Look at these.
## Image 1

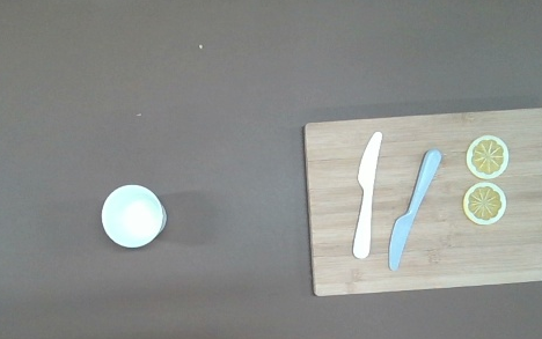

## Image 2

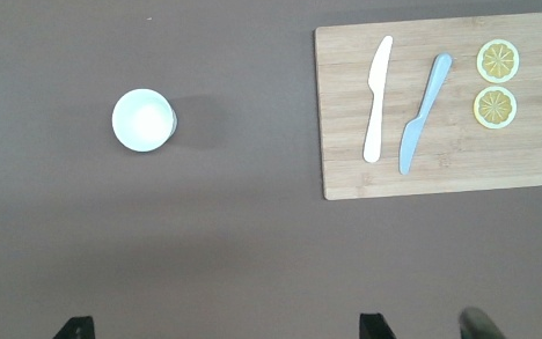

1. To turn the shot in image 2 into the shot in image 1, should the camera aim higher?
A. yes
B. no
A
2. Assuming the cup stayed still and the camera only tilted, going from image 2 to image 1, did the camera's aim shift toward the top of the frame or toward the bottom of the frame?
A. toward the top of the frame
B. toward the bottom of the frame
A
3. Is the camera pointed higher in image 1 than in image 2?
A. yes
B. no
A
